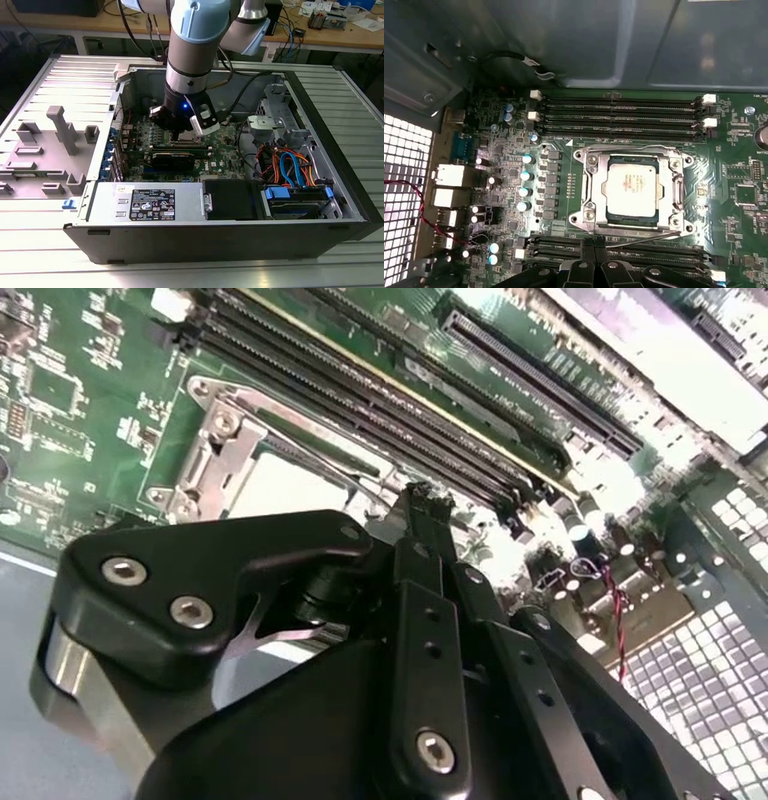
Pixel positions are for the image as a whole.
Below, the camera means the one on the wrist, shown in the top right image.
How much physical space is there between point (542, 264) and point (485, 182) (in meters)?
0.087

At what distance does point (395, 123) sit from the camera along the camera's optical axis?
15.7cm

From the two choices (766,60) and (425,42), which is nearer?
(425,42)

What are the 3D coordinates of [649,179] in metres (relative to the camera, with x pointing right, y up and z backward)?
(0.061, -0.026, -0.195)

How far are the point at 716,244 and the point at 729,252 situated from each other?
11 mm

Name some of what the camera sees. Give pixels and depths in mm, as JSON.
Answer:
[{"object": "closed silver frame cpu cover", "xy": [594, 191], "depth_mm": 200}, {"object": "small square silver-topped cpu", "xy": [631, 186], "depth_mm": 195}, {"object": "thin silver frame-shaped cpu cover", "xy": [673, 185], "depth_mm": 193}]

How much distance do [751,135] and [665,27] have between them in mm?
130

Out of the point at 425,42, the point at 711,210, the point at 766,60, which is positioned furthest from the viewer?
the point at 711,210

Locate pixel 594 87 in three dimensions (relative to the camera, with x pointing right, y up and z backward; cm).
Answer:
(1.8, 5.6, -22.4)

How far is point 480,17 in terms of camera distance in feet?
0.471

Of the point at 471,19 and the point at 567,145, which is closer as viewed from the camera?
the point at 471,19

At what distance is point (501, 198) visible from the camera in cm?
21.3

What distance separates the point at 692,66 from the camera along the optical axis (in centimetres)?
17.7

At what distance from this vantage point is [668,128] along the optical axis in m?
0.206

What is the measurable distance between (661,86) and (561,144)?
0.103m

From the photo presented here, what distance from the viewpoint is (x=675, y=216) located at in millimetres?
189

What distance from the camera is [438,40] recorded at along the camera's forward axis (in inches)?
5.94

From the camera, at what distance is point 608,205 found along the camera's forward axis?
0.195m
